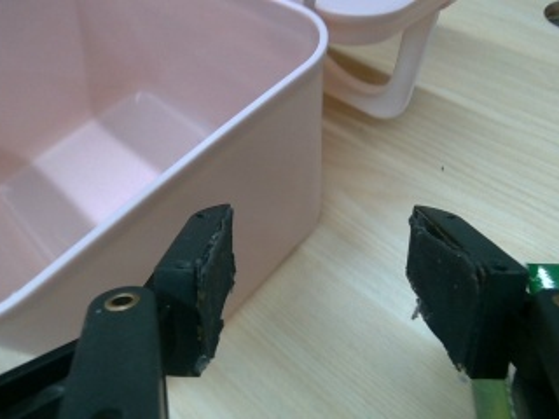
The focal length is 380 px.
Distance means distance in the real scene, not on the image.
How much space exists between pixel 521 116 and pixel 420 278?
0.245 meters

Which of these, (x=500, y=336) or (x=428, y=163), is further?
(x=428, y=163)

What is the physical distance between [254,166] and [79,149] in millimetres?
221

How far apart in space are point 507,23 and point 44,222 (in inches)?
16.13

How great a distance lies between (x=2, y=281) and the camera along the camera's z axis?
24.1 cm

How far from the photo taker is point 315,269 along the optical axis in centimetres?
22.7

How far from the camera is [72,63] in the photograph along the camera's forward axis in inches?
11.09

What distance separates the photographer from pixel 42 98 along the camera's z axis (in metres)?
0.279

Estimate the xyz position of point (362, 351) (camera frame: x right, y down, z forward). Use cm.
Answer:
(4.4, 7.5, 19.9)

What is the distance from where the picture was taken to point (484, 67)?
0.303 metres

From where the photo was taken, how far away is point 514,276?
6.8 centimetres

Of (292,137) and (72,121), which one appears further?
(72,121)

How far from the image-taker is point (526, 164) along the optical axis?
25.0 centimetres

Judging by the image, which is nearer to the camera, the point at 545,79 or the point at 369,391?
the point at 369,391

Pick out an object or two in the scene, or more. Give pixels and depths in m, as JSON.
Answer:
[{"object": "pale pink handle", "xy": [381, 91], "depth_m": 0.243}]

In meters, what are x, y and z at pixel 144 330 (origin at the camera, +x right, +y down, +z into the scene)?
(-0.022, 0.020, 0.061)

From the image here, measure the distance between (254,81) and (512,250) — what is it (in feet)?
0.585

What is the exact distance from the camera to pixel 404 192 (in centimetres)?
24.9
